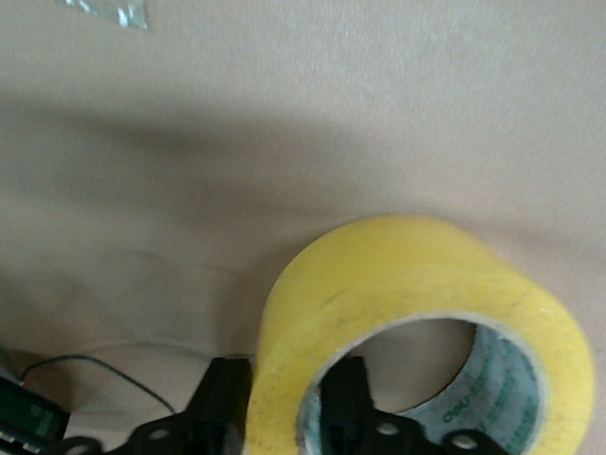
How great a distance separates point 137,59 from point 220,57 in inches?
1.08

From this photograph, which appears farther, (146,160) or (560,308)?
(146,160)

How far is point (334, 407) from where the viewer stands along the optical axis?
4.56 inches

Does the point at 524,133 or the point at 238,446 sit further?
the point at 524,133

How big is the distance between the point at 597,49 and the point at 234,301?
16.2 centimetres

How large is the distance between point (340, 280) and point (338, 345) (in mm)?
18

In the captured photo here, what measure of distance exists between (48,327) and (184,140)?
9.5cm

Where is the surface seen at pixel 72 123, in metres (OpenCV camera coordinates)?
(-0.079, -0.036, 0.147)

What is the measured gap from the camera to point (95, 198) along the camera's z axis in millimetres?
155

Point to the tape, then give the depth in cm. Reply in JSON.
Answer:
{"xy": [398, 283], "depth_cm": 11.1}

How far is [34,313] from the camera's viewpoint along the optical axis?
16.8 centimetres

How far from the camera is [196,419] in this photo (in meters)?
0.11

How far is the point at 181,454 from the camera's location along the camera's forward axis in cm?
9.5

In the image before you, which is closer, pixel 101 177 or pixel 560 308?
pixel 560 308

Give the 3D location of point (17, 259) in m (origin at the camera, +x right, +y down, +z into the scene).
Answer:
(-0.108, 0.012, 0.160)

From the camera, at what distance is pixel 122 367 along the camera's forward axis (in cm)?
17.7

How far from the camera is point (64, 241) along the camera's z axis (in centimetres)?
15.9

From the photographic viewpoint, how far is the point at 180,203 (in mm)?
157
